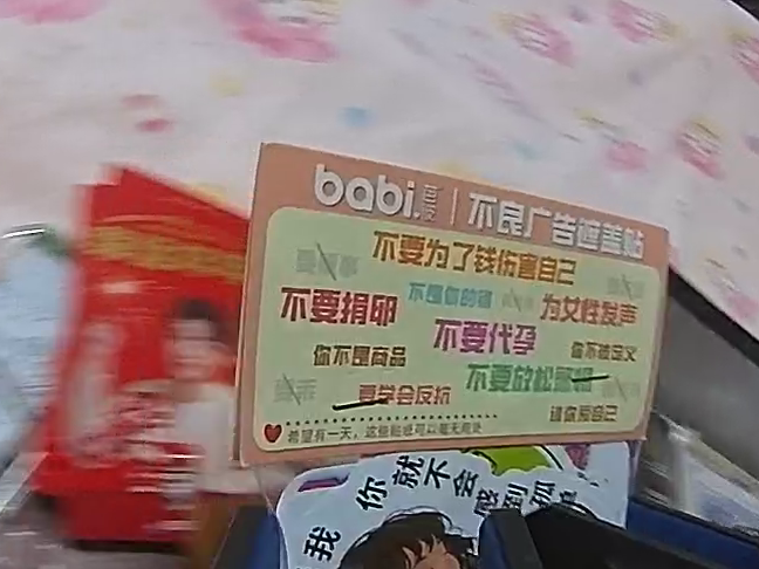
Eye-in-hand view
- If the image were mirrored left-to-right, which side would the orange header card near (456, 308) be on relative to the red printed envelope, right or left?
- Left.
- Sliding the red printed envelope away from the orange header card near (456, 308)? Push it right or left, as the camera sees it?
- Left.
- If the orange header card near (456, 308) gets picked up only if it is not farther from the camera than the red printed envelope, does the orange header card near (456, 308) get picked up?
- Yes.
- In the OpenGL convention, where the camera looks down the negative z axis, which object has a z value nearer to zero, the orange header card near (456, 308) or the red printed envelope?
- The orange header card.
